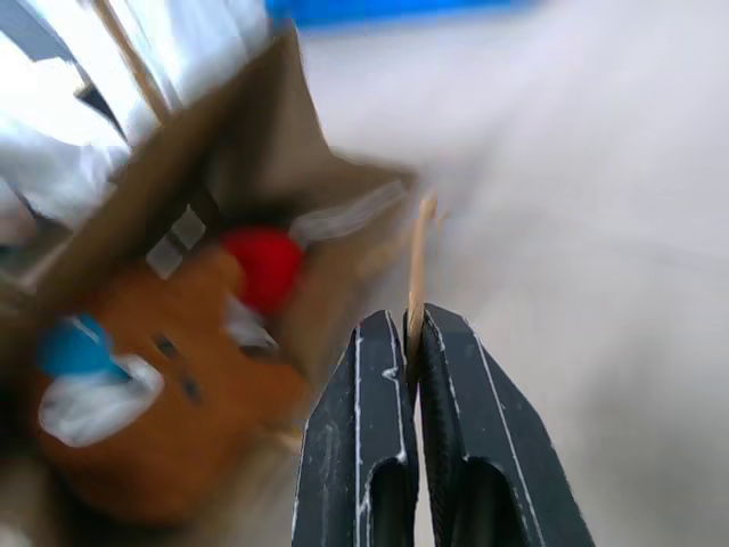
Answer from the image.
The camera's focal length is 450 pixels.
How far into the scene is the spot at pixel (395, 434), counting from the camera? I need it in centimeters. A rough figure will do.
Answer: 6 centimeters from the camera.
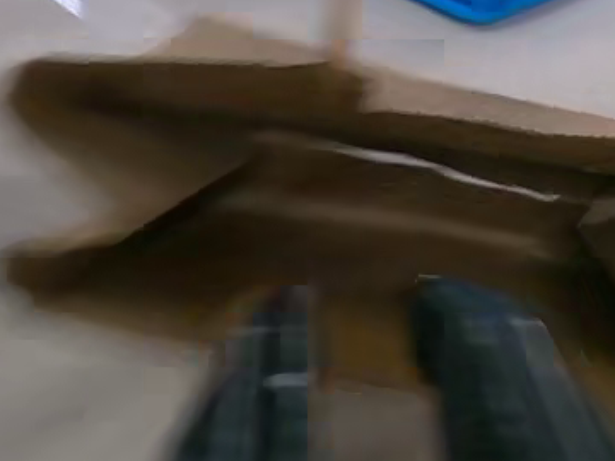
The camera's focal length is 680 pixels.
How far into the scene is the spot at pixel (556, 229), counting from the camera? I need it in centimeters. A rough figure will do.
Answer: 21 centimeters from the camera.
